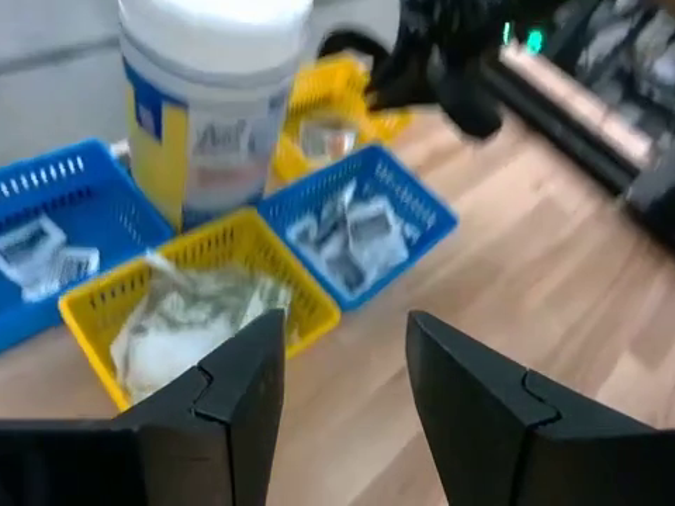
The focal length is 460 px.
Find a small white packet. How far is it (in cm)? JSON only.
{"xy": [23, 250], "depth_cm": 34.5}
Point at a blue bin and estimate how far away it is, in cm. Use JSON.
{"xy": [72, 184], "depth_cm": 36.6}
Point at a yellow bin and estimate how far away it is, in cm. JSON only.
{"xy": [235, 239], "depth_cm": 36.4}
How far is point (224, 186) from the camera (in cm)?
31.5
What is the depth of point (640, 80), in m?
2.431
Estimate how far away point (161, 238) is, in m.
0.334
